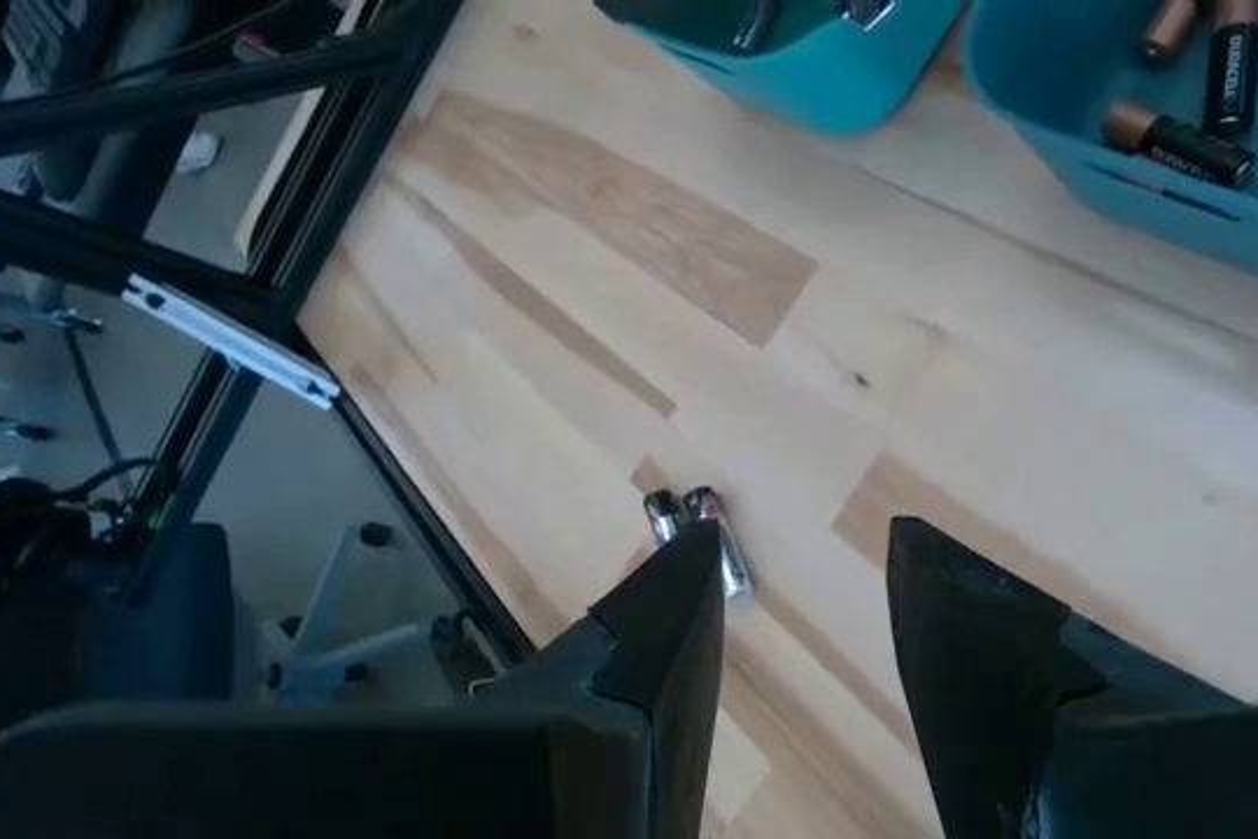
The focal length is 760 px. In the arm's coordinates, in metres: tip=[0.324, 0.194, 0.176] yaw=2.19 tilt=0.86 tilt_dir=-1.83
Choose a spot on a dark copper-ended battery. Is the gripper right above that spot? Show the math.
Dark copper-ended battery: pixel (1233, 78)
Going straight down, the gripper lands at: (1085, 597)
Offset right in the picture ≈ 0.066 m
Offset up in the picture ≈ 0.161 m
Picture right, in the arm's axes = (cos(yaw), sin(yaw)) = (cos(2.19), sin(2.19)) = (-0.580, 0.814)
Picture up, in the arm's axes = (-sin(yaw), cos(yaw)) = (-0.814, -0.580)
Move = offset right × picture right + offset up × picture up = 0.066 × (-0.580, 0.814) + 0.161 × (-0.814, -0.580) = (-0.169, -0.040) m
Goal = tip + move = (0.324, 0.194) + (-0.169, -0.040) = (0.155, 0.154) m
Distance to move = √((-0.169)² + (-0.040)²) = 0.174 m
Lined up (within 0.02 m)? 0.174 ≥ 0.02, so no
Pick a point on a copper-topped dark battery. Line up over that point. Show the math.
Copper-topped dark battery: pixel (1145, 131)
Going straight down, the gripper lands at: (1085, 597)
Offset right in the picture ≈ 0.039 m
Offset up in the picture ≈ 0.151 m
Picture right, in the arm's axes = (cos(yaw), sin(yaw)) = (cos(2.19), sin(2.19)) = (-0.580, 0.814)
Picture up, in the arm's axes = (-sin(yaw), cos(yaw)) = (-0.814, -0.580)
Move = offset right × picture right + offset up × picture up = 0.039 × (-0.580, 0.814) + 0.151 × (-0.814, -0.580) = (-0.146, -0.056) m
Goal = tip + move = (0.324, 0.194) + (-0.146, -0.056) = (0.178, 0.138) m
Distance to move = √((-0.146)² + (-0.056)²) = 0.156 m
Lined up before the move (within 0.02 m)? 0.156 ≥ 0.02, so no
